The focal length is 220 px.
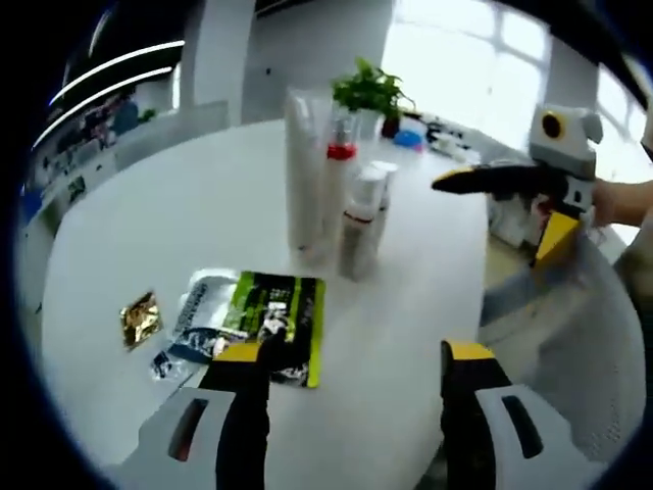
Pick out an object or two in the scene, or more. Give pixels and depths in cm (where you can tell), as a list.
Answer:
- green sachet [277,321]: 19.0 cm
- tall white tube [302,174]: 17.1 cm
- red band [341,151]
- white round table [153,214]
- potted plant [372,90]: 76.8 cm
- gold packet [141,315]

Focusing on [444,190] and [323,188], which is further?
[323,188]

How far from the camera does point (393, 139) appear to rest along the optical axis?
0.906 metres

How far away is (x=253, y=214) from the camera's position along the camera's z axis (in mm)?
315

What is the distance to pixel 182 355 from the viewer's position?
139 mm

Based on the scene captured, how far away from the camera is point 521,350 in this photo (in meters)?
0.770

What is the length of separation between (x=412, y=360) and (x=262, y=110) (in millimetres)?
3336

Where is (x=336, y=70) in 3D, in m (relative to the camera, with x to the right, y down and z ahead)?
(-0.131, -2.045, 1.830)

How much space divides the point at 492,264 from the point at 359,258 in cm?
165.3

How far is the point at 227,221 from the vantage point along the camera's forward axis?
295 millimetres

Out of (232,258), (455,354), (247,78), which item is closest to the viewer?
(455,354)

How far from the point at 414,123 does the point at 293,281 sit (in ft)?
2.815

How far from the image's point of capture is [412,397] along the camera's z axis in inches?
5.95

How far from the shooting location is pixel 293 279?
0.230m

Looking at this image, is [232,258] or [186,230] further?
[186,230]

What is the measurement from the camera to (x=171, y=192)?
34.6 cm

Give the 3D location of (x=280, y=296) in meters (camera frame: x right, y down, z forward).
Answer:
(-0.069, 0.046, 0.211)

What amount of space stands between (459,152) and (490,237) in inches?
46.43
